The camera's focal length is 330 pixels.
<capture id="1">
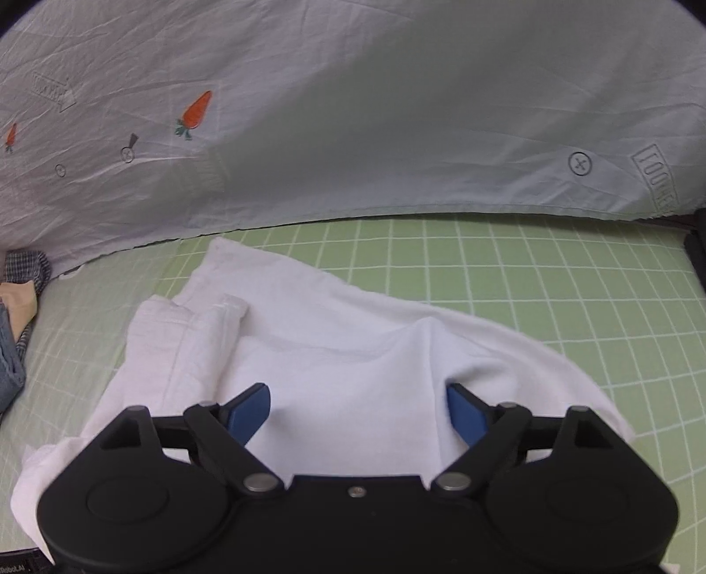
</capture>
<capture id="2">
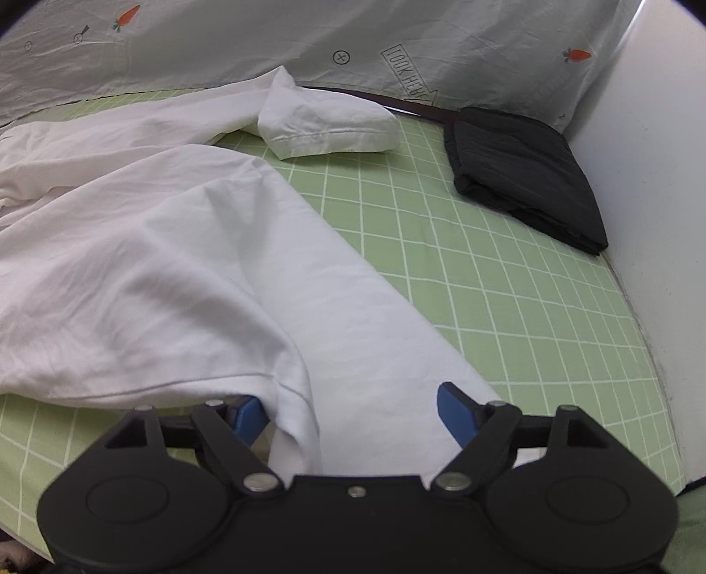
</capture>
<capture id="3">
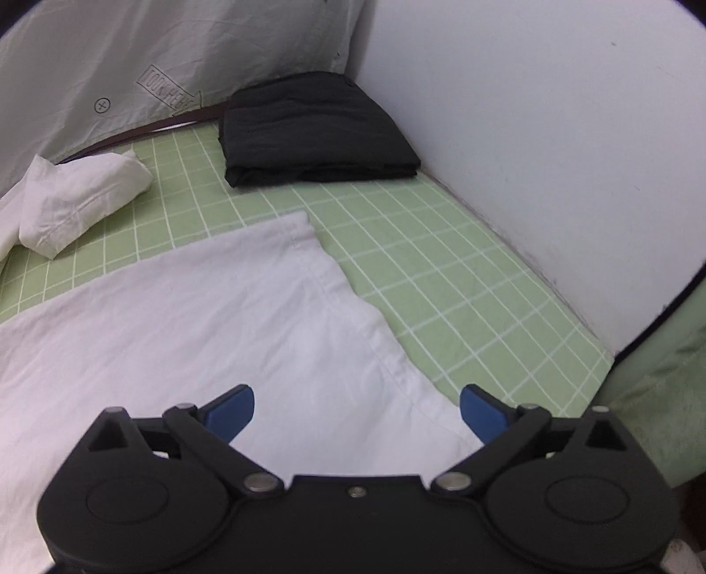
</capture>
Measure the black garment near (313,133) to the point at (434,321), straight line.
roughly 29.1 centimetres
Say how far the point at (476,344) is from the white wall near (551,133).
Roughly 25.6 centimetres.
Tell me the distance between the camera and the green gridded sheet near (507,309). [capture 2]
Depth: 28.8 centimetres.
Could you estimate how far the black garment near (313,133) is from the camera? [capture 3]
Roughly 38.8 centimetres.
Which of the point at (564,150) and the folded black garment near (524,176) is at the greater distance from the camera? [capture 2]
That would be the point at (564,150).
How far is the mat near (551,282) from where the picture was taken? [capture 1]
Roughly 28.9 centimetres from the viewpoint.
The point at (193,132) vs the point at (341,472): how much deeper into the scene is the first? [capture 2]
It's 10.8 centimetres farther away.
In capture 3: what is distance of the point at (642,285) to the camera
About 25.5 centimetres.
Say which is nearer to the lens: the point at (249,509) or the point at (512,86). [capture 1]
That's the point at (249,509).
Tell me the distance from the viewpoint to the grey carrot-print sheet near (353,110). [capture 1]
29.6 centimetres.
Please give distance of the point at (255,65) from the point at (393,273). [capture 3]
~44.4 centimetres
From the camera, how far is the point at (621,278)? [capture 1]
Somewhere near 27.7 centimetres.
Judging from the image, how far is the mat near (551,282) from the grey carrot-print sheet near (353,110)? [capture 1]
Close to 26.5 centimetres.
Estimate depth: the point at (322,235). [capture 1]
I'd estimate 38.4 centimetres.
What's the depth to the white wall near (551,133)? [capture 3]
Somewhere near 29.0 centimetres.
